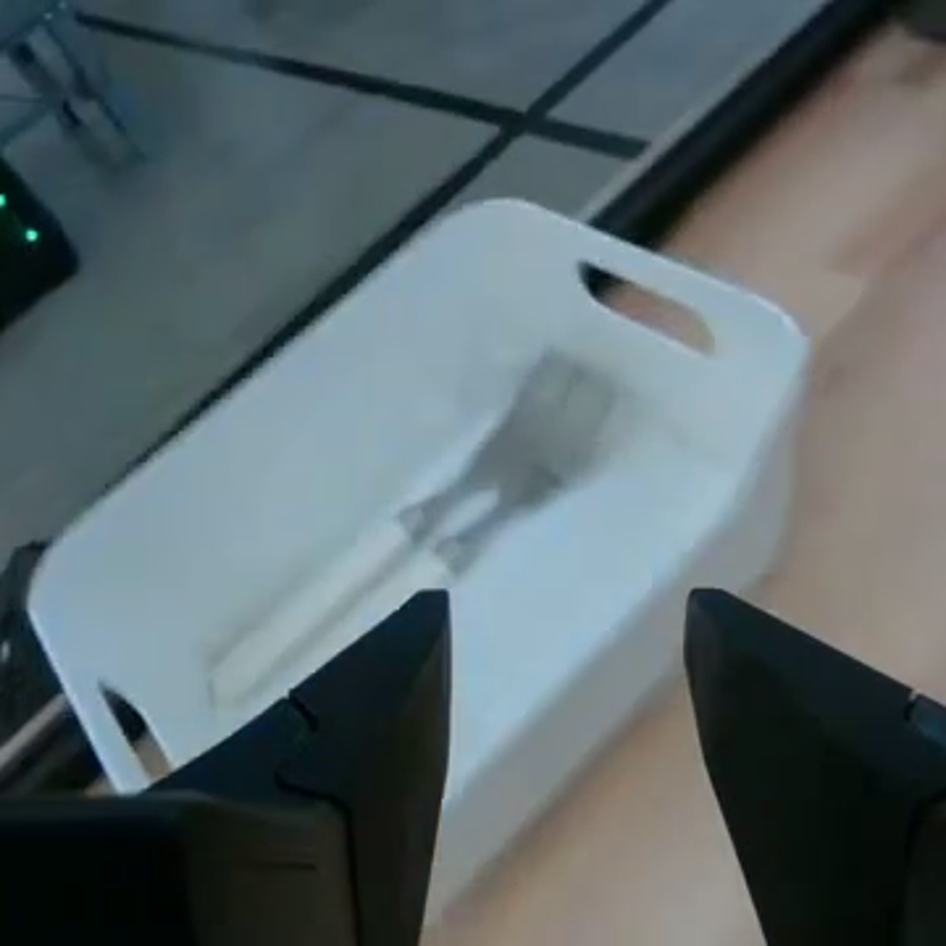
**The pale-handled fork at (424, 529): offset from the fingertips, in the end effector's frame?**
left 0.035 meters, then down 0.065 meters, then forward 0.184 meters

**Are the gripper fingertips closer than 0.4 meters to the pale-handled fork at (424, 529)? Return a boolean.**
true

